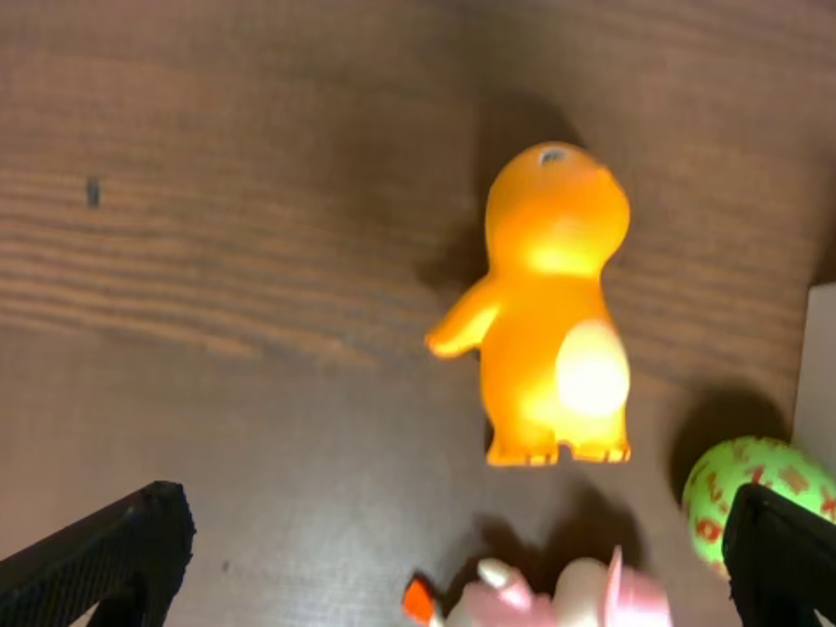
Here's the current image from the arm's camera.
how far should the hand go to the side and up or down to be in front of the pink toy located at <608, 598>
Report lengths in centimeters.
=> 6.9 cm right / 14.1 cm down
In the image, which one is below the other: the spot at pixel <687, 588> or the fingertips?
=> the spot at pixel <687, 588>
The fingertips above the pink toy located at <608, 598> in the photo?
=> yep
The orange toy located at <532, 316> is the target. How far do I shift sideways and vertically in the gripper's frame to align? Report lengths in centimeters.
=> 3.5 cm right / 3.1 cm down
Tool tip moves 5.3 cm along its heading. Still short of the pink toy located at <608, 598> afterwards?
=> yep
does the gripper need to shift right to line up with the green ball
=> yep
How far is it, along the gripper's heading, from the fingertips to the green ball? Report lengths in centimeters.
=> about 12.4 cm
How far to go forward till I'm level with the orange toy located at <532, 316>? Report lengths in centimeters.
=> about 13.8 cm
